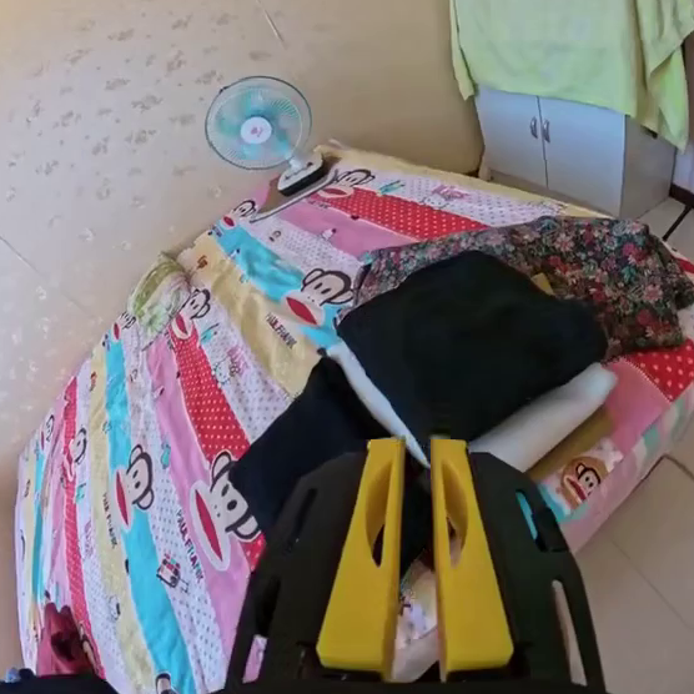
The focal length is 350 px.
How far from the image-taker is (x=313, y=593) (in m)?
0.06

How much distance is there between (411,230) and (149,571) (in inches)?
35.43

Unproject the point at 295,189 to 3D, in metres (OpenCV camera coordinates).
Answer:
(-0.201, -0.590, 1.280)

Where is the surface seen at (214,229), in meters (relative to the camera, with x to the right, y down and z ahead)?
(-0.560, -0.515, 1.446)

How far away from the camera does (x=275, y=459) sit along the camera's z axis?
473 millimetres

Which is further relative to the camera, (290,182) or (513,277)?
(290,182)

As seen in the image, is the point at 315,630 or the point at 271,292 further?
the point at 271,292

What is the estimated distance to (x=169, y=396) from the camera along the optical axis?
860 mm

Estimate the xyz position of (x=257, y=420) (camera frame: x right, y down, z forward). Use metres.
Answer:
(-0.170, 0.130, 0.643)

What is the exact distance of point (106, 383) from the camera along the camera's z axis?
1.16m

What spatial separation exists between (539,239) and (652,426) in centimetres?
34.5

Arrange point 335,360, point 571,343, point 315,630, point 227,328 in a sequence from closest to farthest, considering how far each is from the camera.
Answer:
point 315,630
point 571,343
point 335,360
point 227,328

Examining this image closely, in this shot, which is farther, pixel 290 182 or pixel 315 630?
pixel 290 182

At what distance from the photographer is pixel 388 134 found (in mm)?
1610

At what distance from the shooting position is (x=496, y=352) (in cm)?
33.2

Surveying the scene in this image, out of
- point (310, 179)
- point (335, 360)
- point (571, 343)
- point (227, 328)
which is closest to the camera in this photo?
point (571, 343)

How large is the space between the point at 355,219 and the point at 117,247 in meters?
1.06

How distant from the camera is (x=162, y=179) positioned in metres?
1.31

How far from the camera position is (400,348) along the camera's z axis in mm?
385

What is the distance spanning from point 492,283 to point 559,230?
246 mm

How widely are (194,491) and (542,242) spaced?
0.77 m

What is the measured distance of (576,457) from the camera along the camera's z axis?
12.82 inches

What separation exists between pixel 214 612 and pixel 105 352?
1.27m
